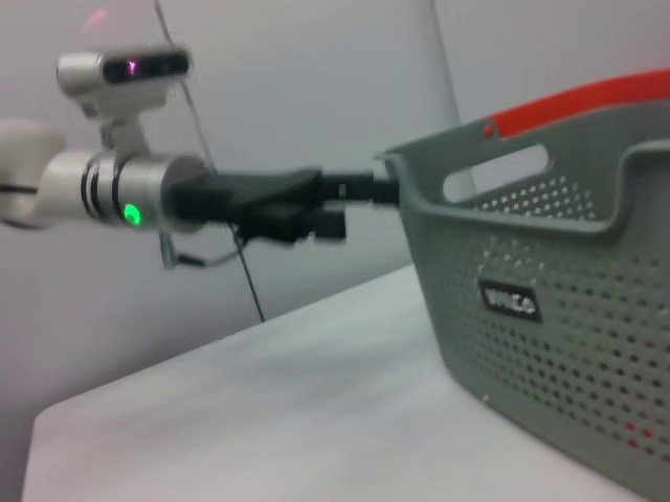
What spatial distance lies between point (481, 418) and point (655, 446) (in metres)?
0.159

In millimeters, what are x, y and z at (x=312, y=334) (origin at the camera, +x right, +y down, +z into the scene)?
(-32, 93, 722)

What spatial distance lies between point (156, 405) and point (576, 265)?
480mm

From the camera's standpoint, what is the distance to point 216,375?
68.2cm

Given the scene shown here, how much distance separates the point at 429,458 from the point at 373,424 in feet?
0.241

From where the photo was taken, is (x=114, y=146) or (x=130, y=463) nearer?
(x=114, y=146)

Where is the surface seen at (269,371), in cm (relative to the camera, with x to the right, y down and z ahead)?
(-7.3, 12.2, 65.1)

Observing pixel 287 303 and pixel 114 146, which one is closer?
pixel 114 146

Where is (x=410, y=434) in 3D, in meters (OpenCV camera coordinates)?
(0.051, 0.133, 0.466)

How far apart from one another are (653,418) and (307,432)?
278 mm

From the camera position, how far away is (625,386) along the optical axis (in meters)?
0.314

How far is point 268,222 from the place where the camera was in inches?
16.98

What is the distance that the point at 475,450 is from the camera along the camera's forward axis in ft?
1.393

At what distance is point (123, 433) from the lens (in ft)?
1.998

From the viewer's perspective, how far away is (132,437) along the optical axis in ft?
1.952

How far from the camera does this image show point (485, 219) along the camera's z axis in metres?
0.356

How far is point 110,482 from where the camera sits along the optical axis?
0.523 metres

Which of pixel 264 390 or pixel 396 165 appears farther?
pixel 264 390

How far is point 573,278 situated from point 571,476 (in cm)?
13.4

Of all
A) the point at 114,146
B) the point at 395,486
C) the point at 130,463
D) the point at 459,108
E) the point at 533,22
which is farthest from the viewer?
the point at 459,108

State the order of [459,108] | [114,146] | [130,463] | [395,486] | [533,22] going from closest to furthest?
[395,486]
[114,146]
[130,463]
[533,22]
[459,108]

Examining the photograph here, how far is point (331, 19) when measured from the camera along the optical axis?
0.812 metres

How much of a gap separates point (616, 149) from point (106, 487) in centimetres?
52.2
